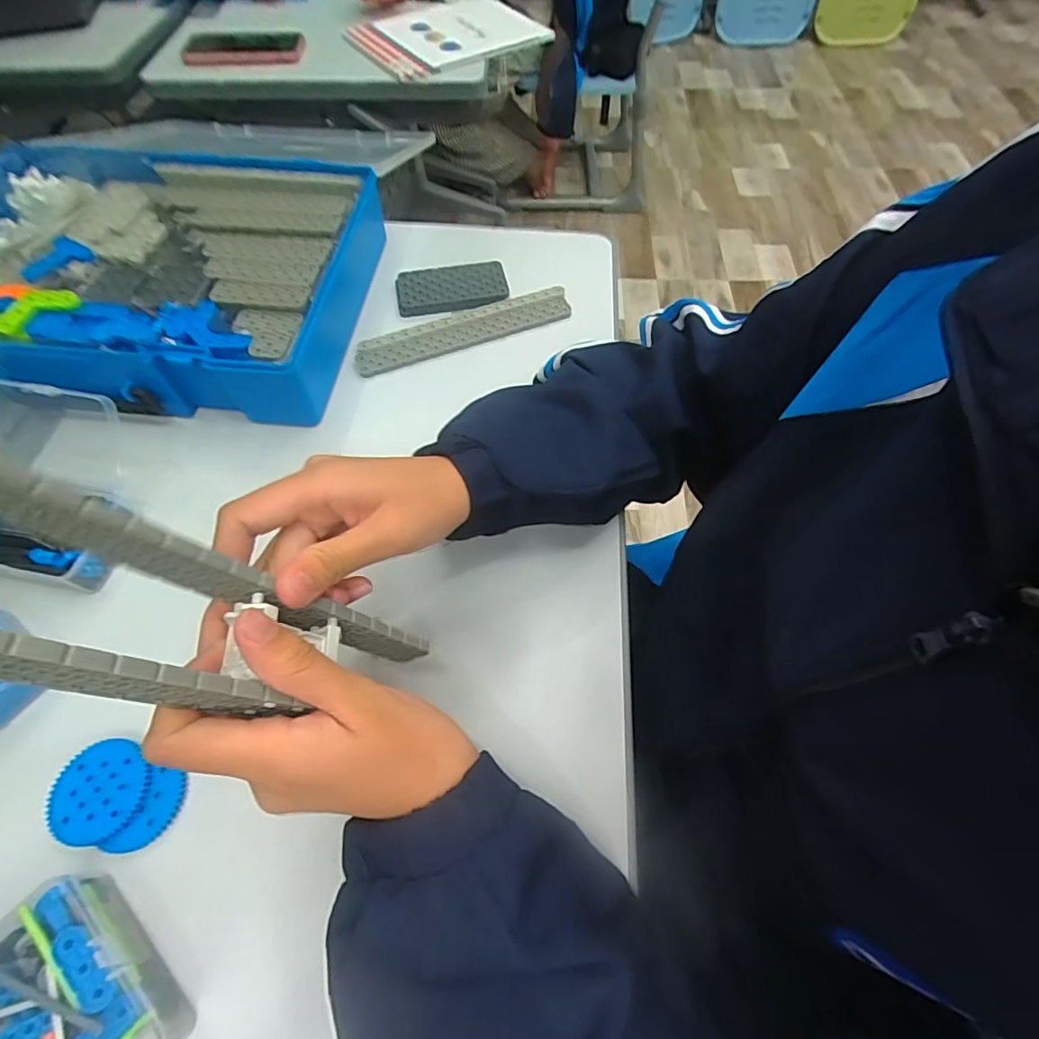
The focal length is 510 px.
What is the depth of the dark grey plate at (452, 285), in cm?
47.8
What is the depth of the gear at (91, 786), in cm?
27.7
